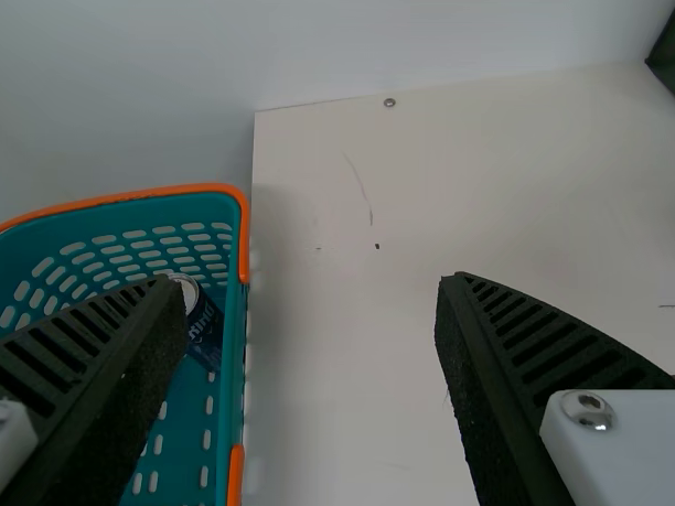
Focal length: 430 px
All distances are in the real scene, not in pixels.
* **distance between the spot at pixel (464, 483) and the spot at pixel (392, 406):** 0.07 metres
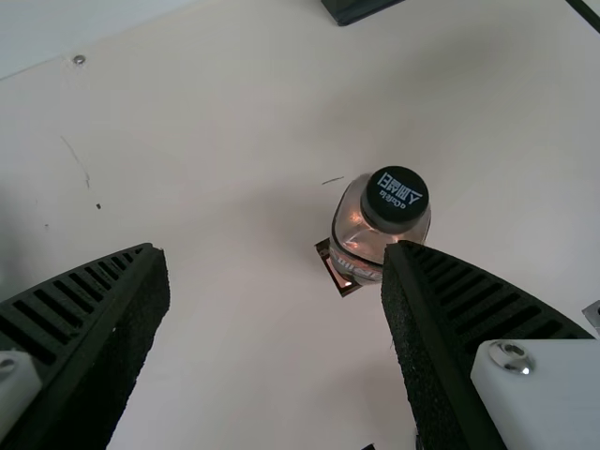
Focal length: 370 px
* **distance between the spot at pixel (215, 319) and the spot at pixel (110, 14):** 0.40 metres
